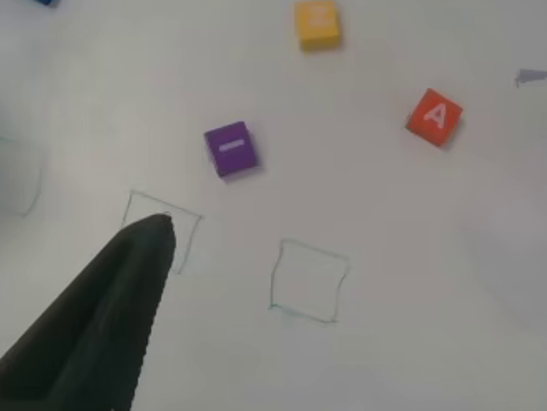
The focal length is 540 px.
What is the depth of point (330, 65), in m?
0.404
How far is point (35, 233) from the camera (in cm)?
36.9
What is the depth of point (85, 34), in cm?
39.3
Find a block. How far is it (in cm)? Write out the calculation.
Pixel: (318, 24)
Edges: (314, 0), (320, 49)
Size in pixels = √((320 - 314)² + (49 - 0)²) = 49 px
True size ≈ 3.5 cm
Depth = focal length × true size / size in pixels = 540 × 3.5 / 49 = 38.6 cm
